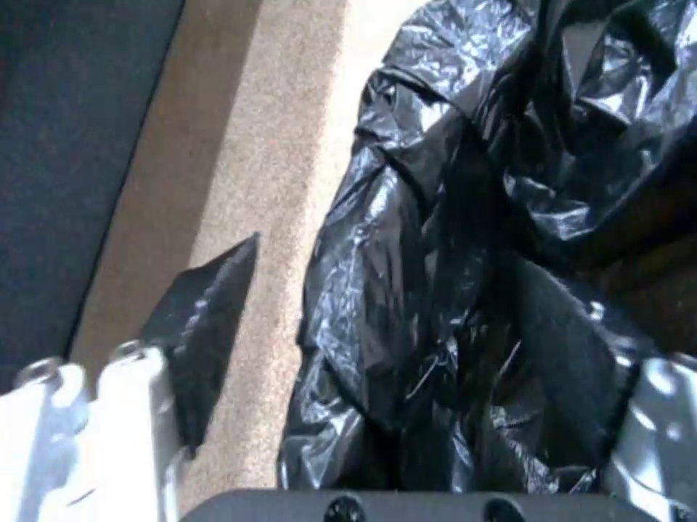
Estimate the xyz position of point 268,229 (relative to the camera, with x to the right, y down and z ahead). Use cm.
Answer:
(-9.3, -2.7, 42.2)

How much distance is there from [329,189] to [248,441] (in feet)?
0.729

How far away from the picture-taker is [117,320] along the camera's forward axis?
426 millimetres

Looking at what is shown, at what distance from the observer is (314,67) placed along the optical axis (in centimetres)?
46.5

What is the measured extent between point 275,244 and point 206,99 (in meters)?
0.219

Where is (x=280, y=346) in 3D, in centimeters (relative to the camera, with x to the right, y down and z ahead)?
(-7.0, 7.0, 37.9)

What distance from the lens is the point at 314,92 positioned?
454mm

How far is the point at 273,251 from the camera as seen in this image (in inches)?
16.23

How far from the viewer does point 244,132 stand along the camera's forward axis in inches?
18.63

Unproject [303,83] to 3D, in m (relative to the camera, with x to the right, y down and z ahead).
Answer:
(-0.057, -0.173, 0.464)

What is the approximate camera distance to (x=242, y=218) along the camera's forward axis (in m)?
0.438

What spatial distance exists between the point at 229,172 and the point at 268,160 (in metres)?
0.057

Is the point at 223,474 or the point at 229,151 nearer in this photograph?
the point at 223,474

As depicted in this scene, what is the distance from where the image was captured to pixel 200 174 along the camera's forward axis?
0.477 m

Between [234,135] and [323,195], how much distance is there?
156 mm

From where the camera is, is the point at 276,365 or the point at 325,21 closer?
the point at 276,365

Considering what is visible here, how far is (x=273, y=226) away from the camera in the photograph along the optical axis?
42.1 centimetres

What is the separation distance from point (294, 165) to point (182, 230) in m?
0.163

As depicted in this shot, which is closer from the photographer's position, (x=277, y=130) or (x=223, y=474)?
(x=223, y=474)

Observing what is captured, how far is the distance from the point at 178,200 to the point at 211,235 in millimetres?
75

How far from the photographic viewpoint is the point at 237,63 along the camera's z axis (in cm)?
51.0
